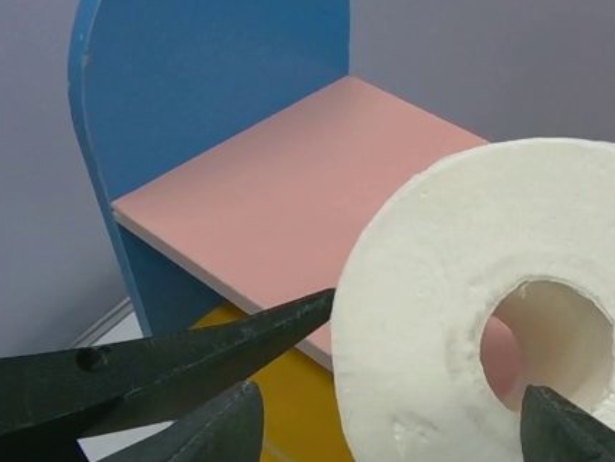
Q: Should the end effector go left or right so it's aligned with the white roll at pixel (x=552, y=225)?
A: right
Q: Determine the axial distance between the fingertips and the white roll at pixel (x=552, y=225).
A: 1.4 inches
